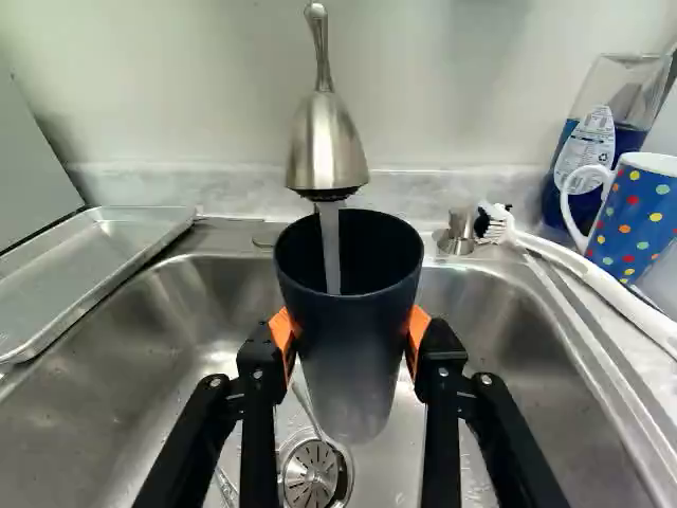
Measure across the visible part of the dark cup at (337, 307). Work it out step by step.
Physical size ≈ 14.0 cm
Endpoints: (316, 417), (357, 210)
Apparent size = √((357 - 316)² + (417 - 210)²) = 211 px
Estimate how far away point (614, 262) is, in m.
0.290
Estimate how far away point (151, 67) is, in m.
0.376
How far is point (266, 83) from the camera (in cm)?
37.9
